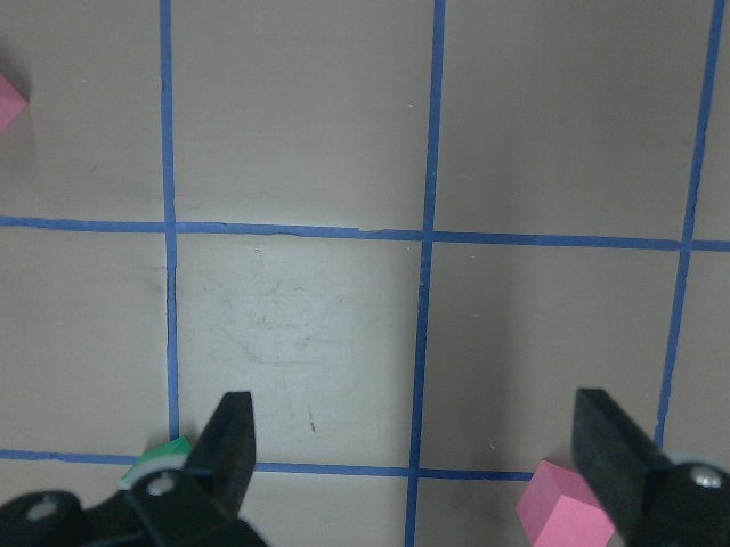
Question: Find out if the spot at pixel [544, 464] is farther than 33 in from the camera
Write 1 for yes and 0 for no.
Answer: 0

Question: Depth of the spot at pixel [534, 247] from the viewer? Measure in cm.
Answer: 49.4 cm

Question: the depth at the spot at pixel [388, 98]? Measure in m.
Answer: 0.473 m

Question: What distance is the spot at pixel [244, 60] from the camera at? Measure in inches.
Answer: 18.5 in

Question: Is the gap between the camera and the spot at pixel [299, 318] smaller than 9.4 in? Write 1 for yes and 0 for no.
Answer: 0

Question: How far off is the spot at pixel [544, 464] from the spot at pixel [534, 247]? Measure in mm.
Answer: 213 mm

